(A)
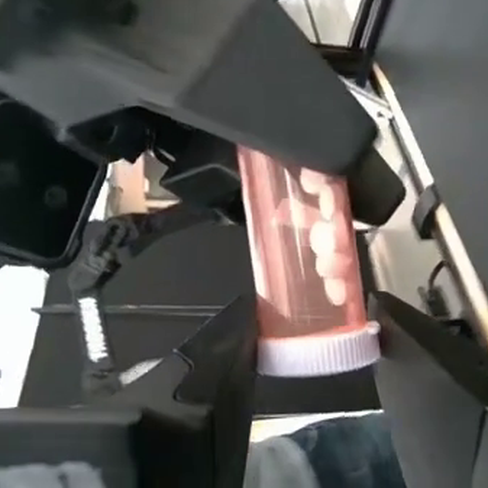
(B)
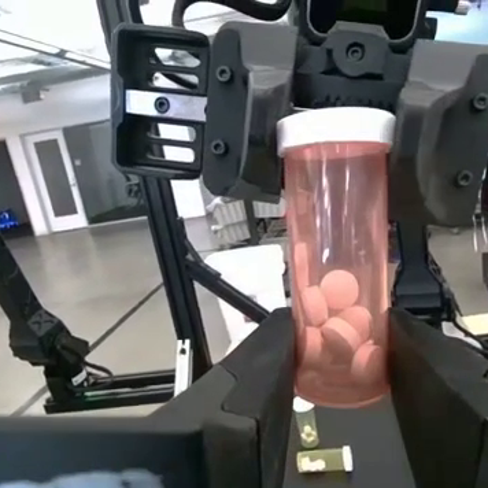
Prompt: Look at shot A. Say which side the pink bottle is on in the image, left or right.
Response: right

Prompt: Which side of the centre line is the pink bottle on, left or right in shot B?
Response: right

